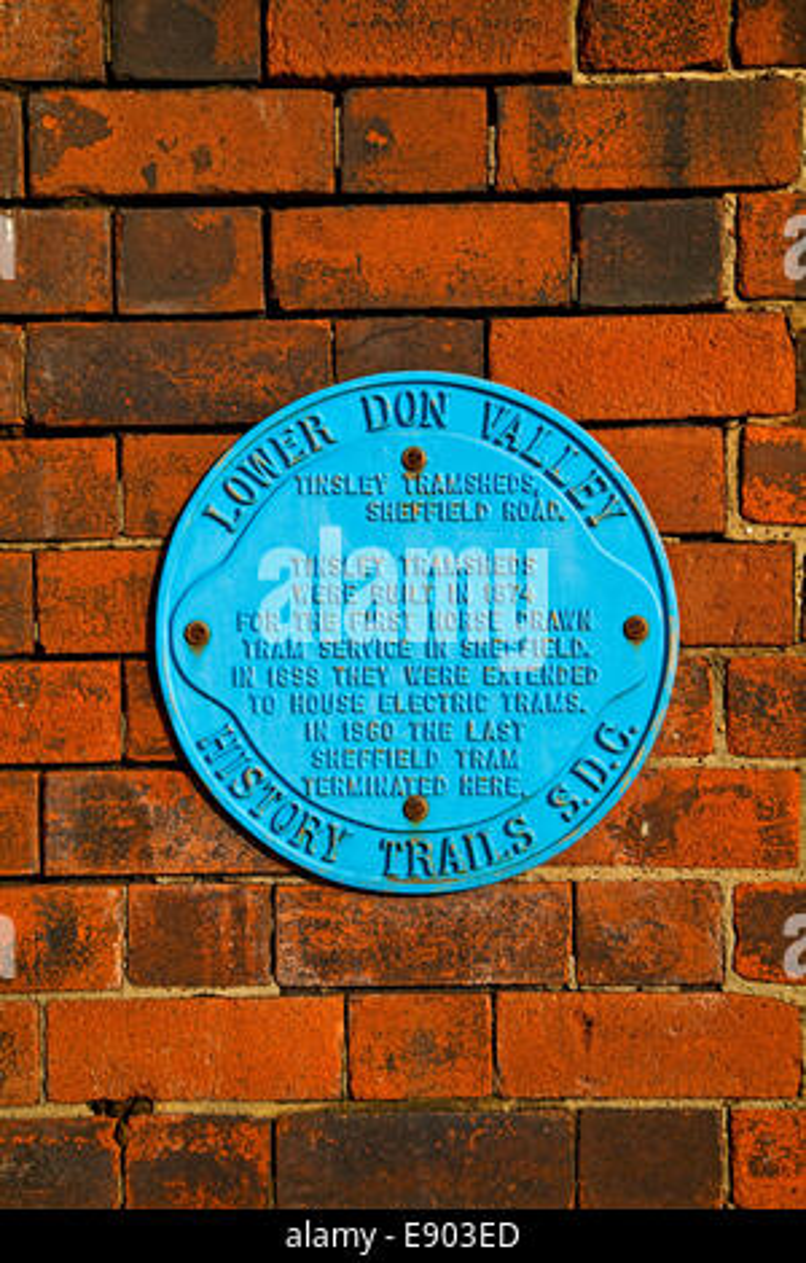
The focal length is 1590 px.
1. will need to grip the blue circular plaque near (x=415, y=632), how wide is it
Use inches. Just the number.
15.3
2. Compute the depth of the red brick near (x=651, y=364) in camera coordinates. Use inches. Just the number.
47.2
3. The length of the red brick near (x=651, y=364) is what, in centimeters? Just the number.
22.8
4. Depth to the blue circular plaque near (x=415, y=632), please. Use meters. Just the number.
1.194
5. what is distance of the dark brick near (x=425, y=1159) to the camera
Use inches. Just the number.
47.4
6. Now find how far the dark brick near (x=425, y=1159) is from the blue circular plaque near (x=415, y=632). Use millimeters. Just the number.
400
